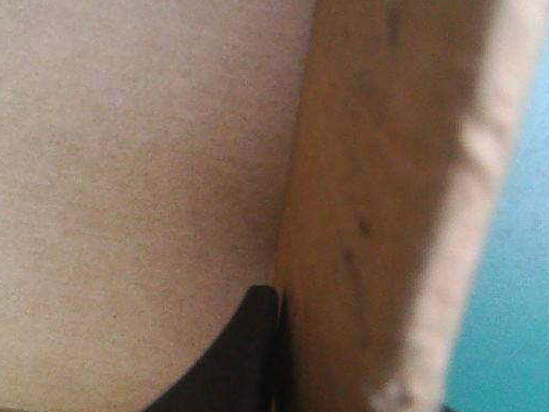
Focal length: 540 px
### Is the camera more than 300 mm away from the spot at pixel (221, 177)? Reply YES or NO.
NO

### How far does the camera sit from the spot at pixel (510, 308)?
150 mm

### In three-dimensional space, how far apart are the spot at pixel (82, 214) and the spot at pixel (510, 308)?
122 mm

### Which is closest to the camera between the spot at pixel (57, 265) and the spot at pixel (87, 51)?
The spot at pixel (87, 51)

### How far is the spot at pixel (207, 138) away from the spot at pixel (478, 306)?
89 mm

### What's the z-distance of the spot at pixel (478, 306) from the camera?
152 mm

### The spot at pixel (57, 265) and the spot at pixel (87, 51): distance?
63 mm

